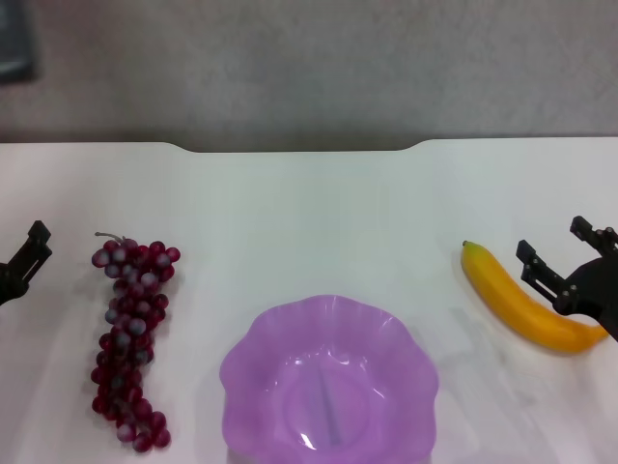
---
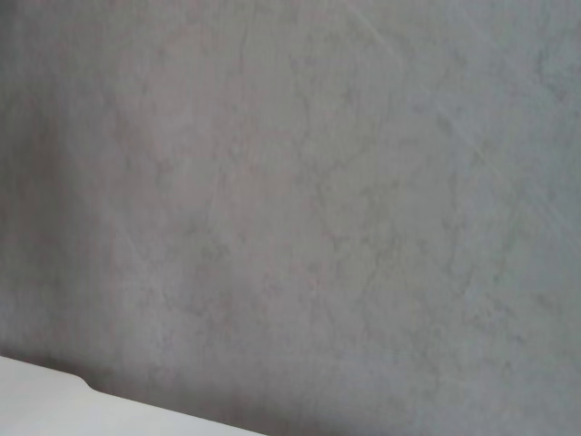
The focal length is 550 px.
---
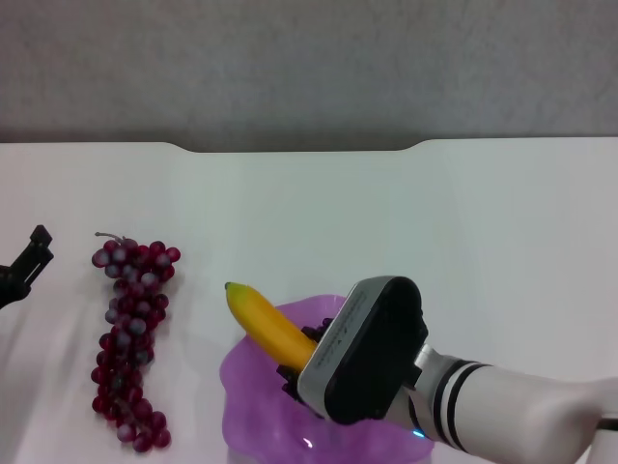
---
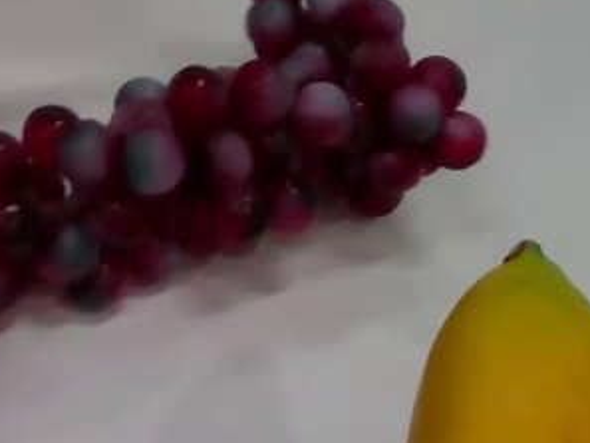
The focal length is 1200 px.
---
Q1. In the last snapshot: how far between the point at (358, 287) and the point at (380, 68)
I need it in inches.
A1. 2.7in.

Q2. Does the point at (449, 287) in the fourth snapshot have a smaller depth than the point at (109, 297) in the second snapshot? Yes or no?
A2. Yes.

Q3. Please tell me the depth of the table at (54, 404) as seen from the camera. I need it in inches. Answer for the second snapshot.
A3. 22.6in.

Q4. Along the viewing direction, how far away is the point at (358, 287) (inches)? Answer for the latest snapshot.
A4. 14.9in.

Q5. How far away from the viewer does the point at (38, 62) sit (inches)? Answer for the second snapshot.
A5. 26.9in.

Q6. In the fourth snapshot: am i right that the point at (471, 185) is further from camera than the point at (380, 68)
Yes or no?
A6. Yes.

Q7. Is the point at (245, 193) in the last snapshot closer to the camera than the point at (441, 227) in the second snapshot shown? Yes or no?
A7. Yes.

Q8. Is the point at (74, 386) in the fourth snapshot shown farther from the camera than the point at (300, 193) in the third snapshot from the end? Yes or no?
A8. No.

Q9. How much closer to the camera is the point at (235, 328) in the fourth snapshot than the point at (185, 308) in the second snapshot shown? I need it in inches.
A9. 10.3in.

